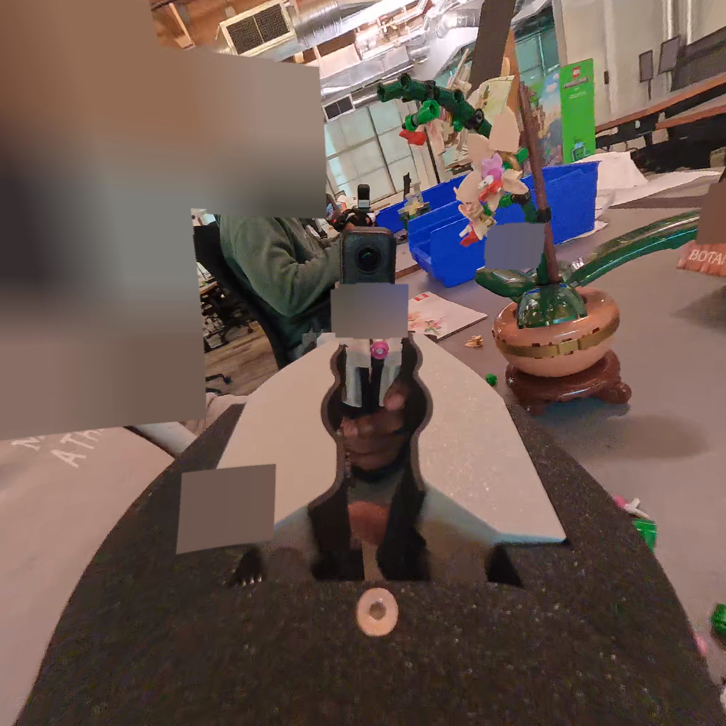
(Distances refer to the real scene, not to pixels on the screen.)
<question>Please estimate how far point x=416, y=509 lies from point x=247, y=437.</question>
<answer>4.2 cm</answer>
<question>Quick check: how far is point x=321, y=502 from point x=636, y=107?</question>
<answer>318.8 cm</answer>
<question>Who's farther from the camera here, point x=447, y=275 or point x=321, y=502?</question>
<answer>Point x=447, y=275</answer>
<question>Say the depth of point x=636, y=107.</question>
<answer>216.7 cm</answer>
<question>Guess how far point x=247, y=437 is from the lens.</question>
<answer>8.3 cm</answer>
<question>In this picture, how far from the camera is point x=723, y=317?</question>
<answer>27.1 cm</answer>
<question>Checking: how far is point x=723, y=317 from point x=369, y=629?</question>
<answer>37.4 cm</answer>
